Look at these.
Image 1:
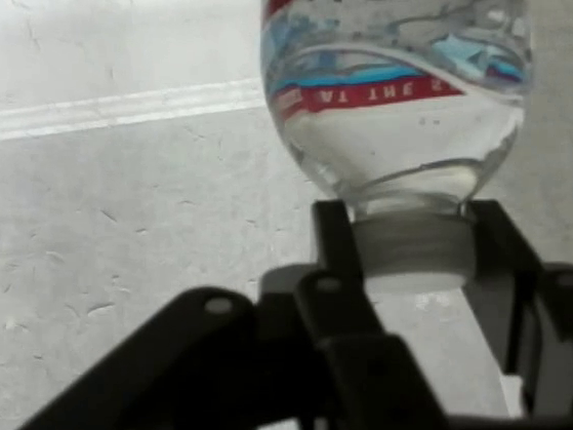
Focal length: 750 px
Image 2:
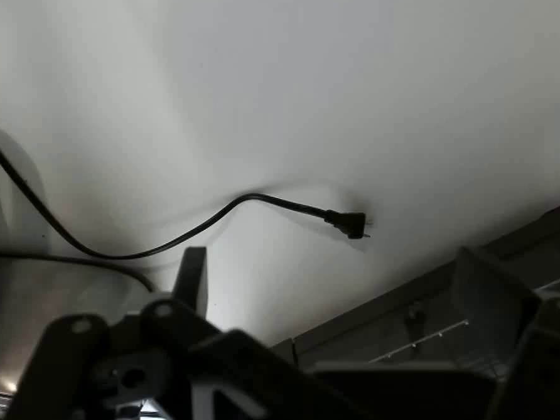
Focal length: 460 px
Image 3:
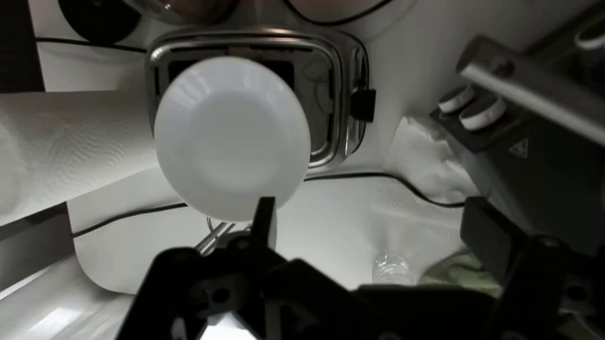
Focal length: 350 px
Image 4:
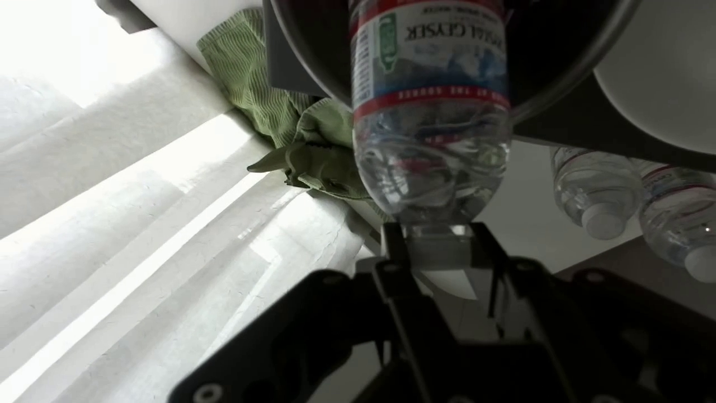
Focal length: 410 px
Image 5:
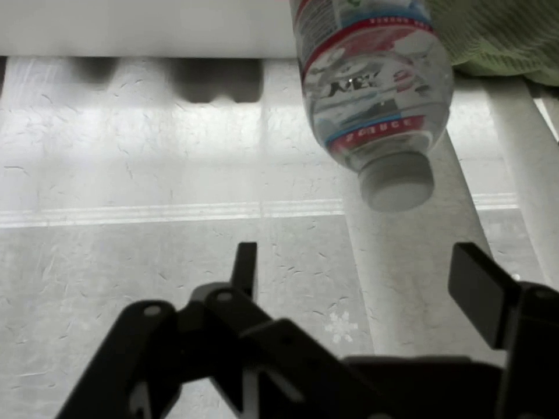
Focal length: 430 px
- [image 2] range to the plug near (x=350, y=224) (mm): 423
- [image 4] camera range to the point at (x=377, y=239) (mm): 627
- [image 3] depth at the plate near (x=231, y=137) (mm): 380
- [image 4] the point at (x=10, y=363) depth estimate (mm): 297
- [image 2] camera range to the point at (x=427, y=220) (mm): 438
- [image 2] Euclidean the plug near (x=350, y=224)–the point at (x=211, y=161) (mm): 138
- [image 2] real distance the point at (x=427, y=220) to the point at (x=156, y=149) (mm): 258
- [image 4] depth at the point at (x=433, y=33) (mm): 144
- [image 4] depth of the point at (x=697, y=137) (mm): 222
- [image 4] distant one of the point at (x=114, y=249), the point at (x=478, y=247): point at (x=114, y=249)
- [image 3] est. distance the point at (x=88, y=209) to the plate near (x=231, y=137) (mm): 469
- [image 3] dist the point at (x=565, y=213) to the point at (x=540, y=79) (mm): 168
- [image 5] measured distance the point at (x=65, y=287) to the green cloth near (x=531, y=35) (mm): 338
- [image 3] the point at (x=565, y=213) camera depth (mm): 314
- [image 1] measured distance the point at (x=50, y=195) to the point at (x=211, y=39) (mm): 88
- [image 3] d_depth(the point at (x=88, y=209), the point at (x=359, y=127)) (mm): 177
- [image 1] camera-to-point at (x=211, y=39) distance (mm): 296
